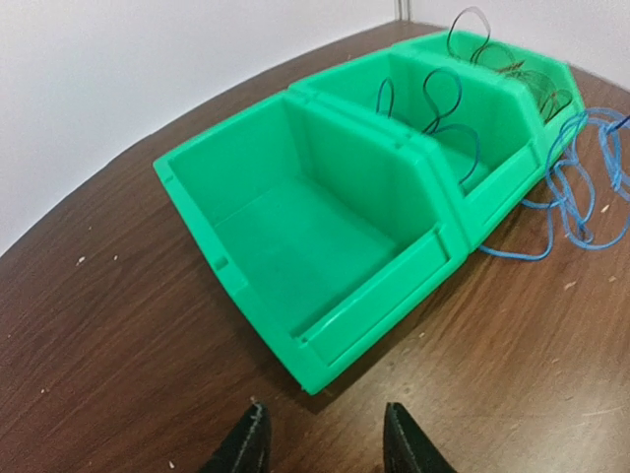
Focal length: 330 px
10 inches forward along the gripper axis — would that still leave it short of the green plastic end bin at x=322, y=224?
No
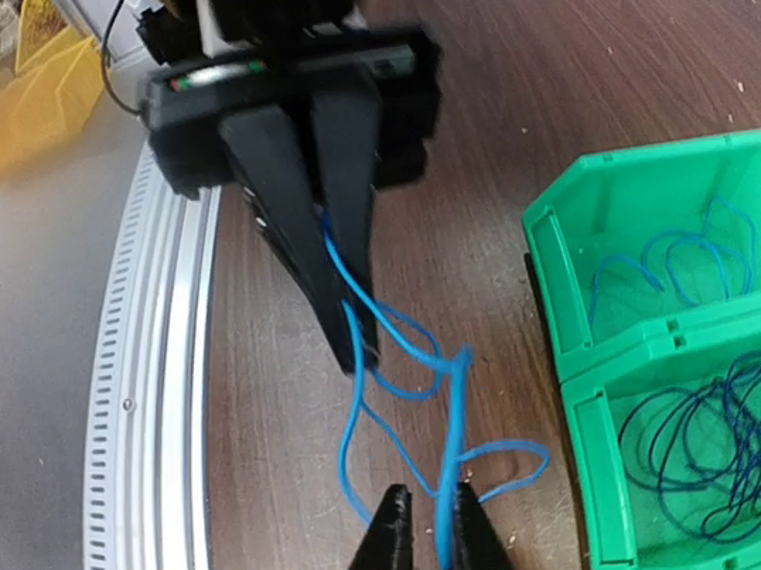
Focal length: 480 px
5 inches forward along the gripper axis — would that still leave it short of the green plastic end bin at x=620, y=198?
Yes
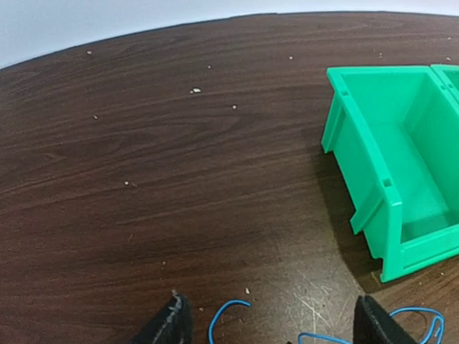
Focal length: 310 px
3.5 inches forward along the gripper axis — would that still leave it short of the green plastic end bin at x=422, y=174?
Yes
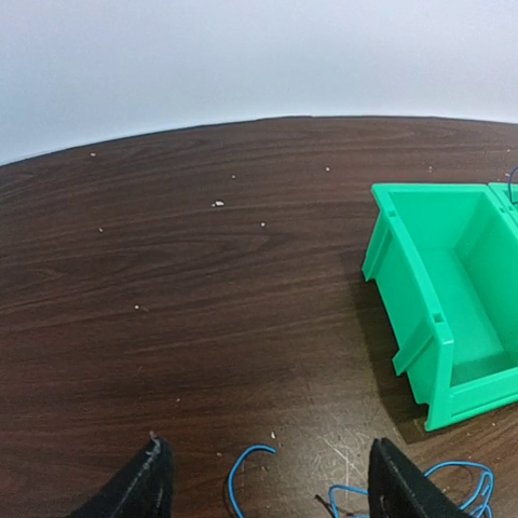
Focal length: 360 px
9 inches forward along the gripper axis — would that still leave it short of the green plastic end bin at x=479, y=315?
No
